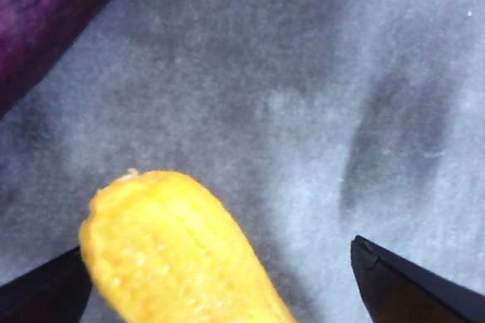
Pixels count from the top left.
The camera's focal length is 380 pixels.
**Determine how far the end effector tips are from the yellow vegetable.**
28 millimetres

